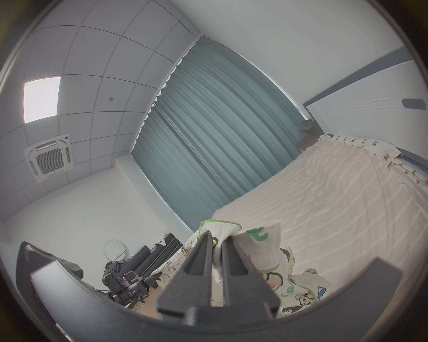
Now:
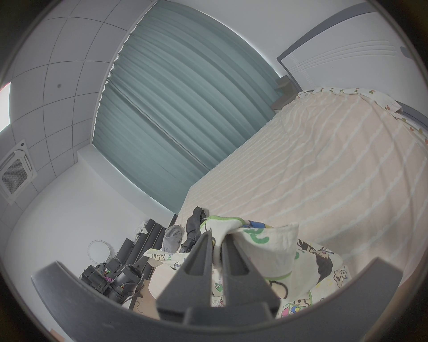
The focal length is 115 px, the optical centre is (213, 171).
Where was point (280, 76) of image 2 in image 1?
[305, 119]
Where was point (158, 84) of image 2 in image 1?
[200, 117]
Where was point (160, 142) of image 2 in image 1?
[194, 167]
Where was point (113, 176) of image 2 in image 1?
[144, 187]
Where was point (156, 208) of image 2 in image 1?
[178, 224]
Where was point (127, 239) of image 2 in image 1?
[145, 246]
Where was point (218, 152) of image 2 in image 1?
[246, 183]
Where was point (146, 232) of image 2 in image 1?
[164, 244]
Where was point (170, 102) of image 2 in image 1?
[208, 134]
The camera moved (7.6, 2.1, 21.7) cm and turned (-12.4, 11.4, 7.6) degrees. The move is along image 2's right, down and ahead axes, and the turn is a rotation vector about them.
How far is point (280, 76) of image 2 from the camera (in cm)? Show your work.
In image 1: (305, 119)
Lens distortion: too large to triangulate
Depth by eye ~ 104.0 cm
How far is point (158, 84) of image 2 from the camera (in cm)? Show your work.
In image 1: (200, 117)
Lens distortion: too large to triangulate
Depth by eye ~ 132.0 cm
